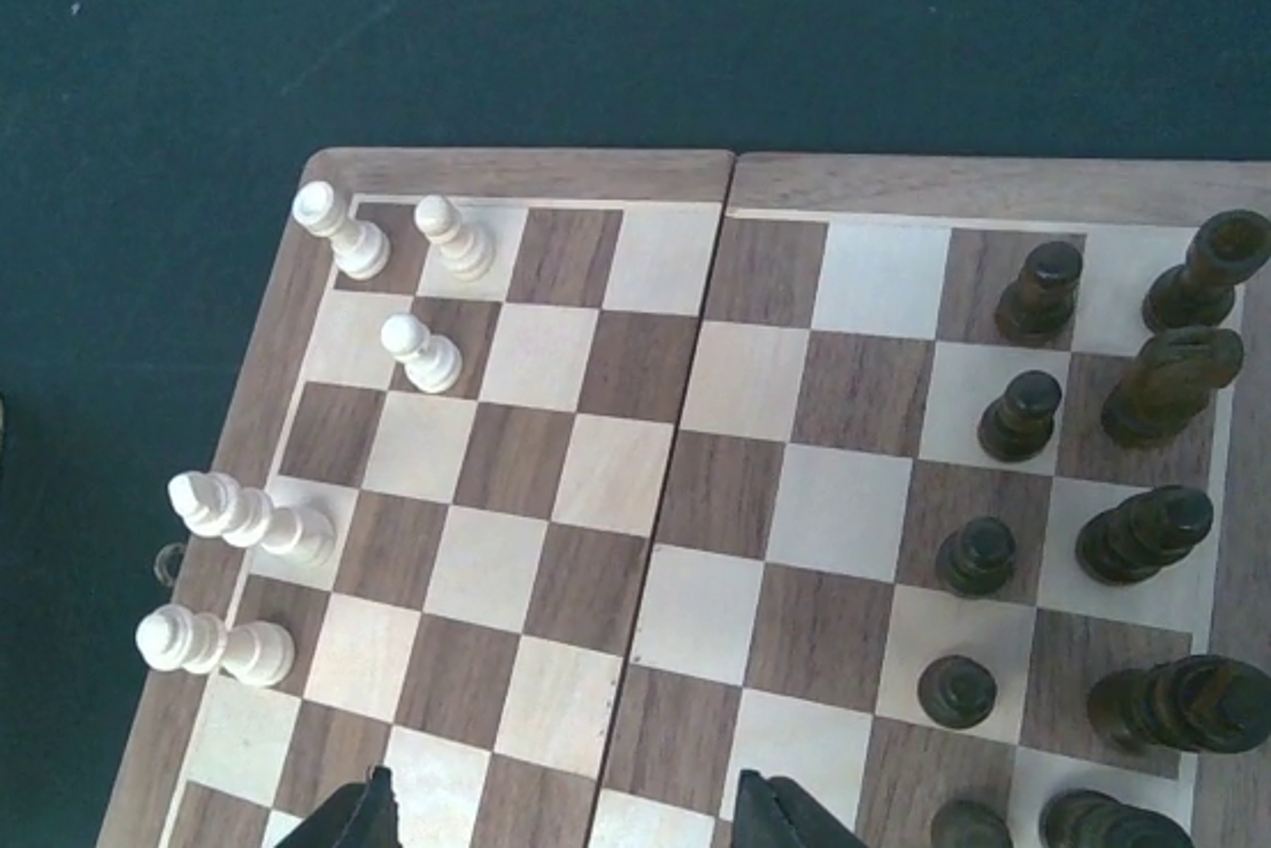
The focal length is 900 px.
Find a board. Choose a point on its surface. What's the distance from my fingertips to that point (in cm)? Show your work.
Where the fingertips would meet: at (566, 828), depth ~ 9.6 cm
Board: at (628, 575), depth ~ 22.8 cm
Ahead = object depth - fingertip depth = 22.8 - 9.6 = 13.2 cm
Right of the fingertips ~ 2.0 cm
Down from the fingertips ~ -1.8 cm
Total distance = sqrt(ahead**2 + right**2 + down**2) = sqrt(13.2**2 + 2.0**2 + (-1.8)**2) = 13.5 cm
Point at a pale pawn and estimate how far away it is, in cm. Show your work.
Pixel: (361, 249)
Edge pixels: (301, 190), (380, 270)
Size in the image = sqrt((380 - 301)**2 + (270 - 190)**2) = 112 px
True size ~ 3.3 cm
Distance = focal length * true size / size in the image = 900 * 3.3 / 112 = 26.5 cm
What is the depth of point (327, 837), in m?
0.076
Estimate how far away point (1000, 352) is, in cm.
21.2
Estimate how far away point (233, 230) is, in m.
0.335
